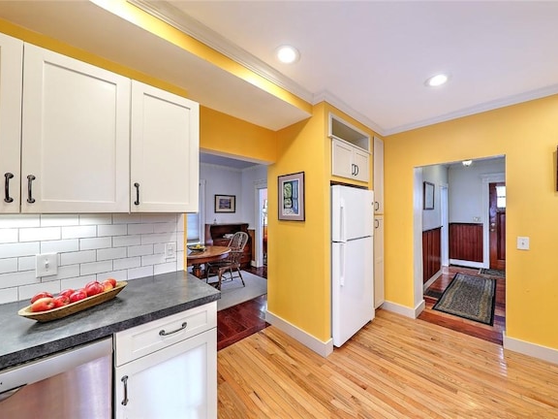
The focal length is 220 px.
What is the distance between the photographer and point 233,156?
7.65 feet

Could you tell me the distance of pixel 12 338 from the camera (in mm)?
882

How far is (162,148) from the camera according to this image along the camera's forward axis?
1.41 m

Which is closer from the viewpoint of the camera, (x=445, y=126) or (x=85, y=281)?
(x=85, y=281)

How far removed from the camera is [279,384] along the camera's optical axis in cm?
178

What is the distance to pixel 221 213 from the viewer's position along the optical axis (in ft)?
18.3

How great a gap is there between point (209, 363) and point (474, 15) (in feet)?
8.14

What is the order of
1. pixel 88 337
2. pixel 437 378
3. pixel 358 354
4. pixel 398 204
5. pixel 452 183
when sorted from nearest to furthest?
pixel 88 337, pixel 437 378, pixel 358 354, pixel 398 204, pixel 452 183

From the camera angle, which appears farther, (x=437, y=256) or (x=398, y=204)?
(x=437, y=256)

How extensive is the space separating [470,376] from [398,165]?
7.39 ft

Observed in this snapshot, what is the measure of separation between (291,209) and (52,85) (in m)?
1.88

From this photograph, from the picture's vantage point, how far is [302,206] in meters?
2.30

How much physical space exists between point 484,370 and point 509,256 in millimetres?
1093

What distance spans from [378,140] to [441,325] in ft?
7.87

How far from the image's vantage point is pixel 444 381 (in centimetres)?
172

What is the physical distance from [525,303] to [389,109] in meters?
2.30

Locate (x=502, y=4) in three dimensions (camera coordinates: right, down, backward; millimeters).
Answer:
(1215, -1111, -1141)

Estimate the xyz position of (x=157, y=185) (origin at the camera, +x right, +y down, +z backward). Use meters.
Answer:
(-0.73, -0.14, -1.39)

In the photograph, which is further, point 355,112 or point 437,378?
point 355,112

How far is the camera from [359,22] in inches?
51.0

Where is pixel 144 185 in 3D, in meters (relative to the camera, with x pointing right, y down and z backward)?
(-0.77, -0.14, -1.34)

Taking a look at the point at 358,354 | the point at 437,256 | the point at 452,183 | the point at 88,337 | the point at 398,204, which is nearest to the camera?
the point at 88,337

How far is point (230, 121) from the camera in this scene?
225cm
